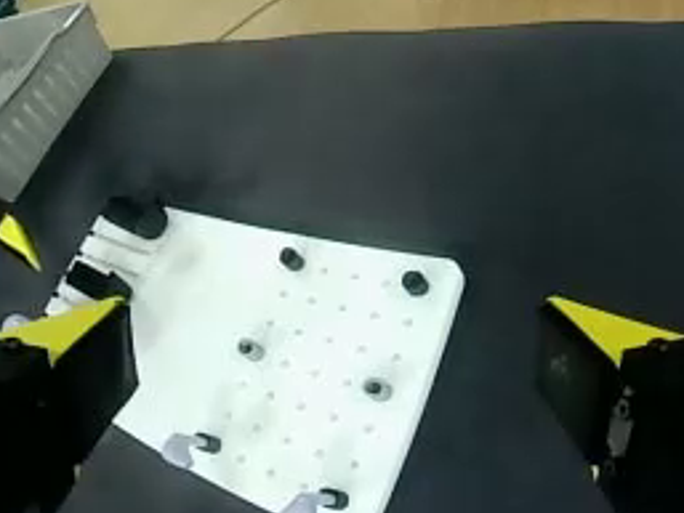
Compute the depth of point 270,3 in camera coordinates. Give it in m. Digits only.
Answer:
1.932
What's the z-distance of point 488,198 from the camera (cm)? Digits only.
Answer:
31.4
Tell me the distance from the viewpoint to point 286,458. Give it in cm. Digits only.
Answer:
28.3
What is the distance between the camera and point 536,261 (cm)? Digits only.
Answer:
28.3
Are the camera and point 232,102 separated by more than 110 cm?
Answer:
No.
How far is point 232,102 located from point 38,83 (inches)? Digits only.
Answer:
9.3
